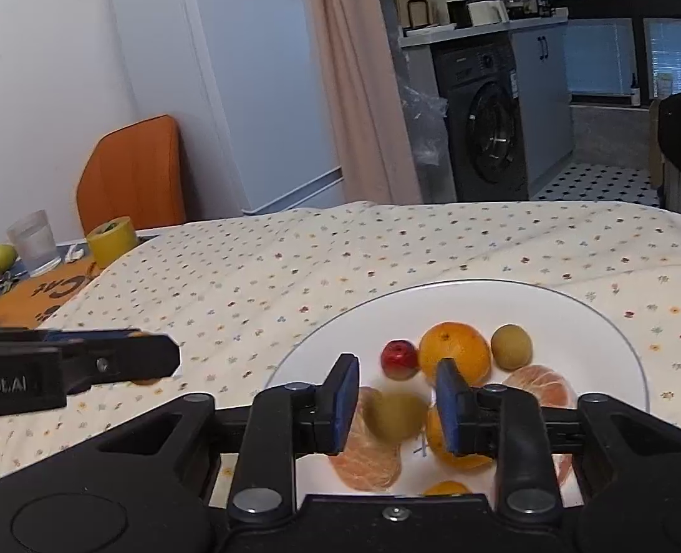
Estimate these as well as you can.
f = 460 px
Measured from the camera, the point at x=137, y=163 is 123.5cm away.
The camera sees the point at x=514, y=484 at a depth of 6.1cm.
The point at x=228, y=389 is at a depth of 33.2cm.
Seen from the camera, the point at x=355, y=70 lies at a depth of 123.4cm.
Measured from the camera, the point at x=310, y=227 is 55.6cm away.
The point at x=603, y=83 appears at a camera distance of 223.3cm.
